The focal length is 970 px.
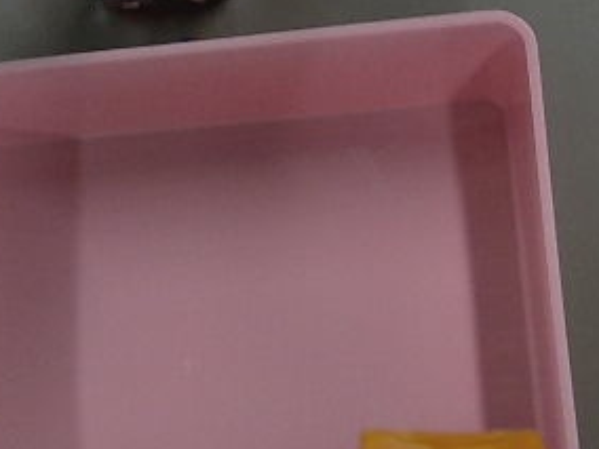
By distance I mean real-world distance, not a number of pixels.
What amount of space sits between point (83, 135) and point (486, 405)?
0.743 feet

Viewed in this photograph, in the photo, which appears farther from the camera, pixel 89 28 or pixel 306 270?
pixel 89 28

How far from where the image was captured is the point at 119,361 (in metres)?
0.47

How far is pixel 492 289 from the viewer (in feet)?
1.42

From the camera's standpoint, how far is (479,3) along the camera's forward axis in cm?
44.5

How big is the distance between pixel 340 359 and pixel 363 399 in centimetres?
2.0

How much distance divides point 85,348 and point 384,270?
144 millimetres

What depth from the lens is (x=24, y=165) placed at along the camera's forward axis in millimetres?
483

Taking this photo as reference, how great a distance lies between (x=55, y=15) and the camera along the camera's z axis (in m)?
0.49

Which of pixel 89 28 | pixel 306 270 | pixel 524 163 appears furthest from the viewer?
pixel 89 28

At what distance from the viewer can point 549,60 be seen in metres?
0.44

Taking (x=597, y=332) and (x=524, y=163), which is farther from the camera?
(x=597, y=332)

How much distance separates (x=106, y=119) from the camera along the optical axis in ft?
1.48

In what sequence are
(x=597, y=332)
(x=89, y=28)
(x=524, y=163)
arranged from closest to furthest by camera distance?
1. (x=524, y=163)
2. (x=597, y=332)
3. (x=89, y=28)

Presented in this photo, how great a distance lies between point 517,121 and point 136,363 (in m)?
0.21

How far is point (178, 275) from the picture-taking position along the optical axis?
46.3 cm

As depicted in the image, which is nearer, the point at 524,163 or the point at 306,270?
the point at 524,163

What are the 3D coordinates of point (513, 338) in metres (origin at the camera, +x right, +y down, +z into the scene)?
(0.094, 0.050, 0.429)

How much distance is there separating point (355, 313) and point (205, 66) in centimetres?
13.5

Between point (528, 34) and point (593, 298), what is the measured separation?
13.9 centimetres

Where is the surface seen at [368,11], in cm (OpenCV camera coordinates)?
(3.2, -10.1, 45.5)

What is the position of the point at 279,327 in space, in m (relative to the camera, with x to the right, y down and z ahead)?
(-0.009, 0.046, 0.451)

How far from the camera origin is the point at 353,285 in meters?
0.45
